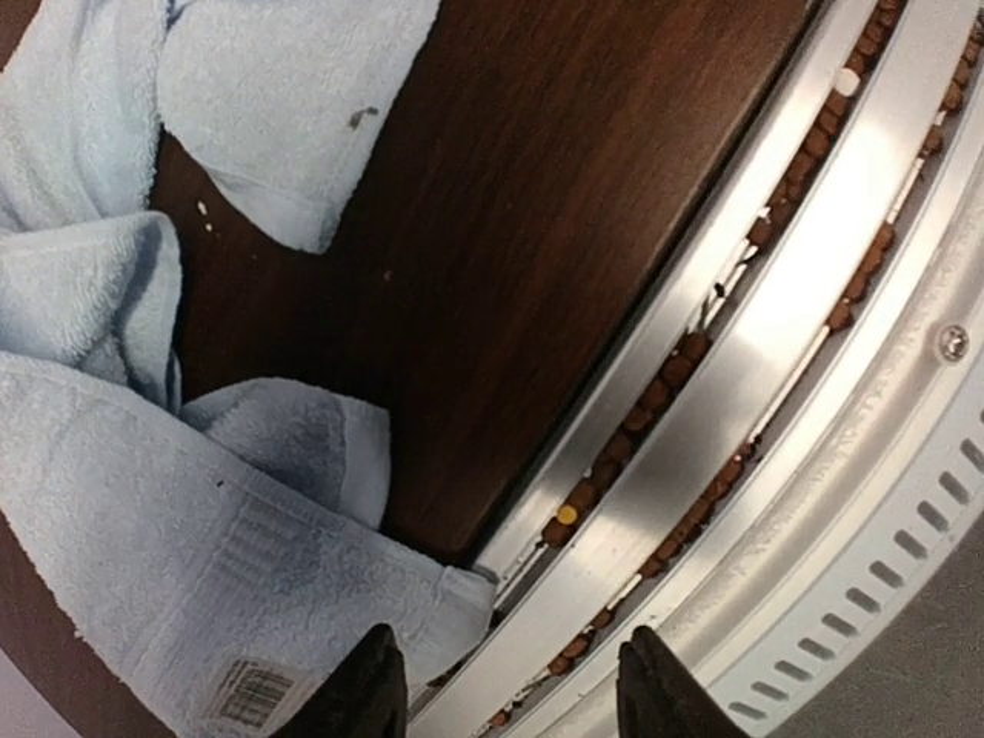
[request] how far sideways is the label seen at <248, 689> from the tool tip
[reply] Compared with the fingertips, the label seen at <248, 689> sits off to the side by 6.6 centimeters to the left.
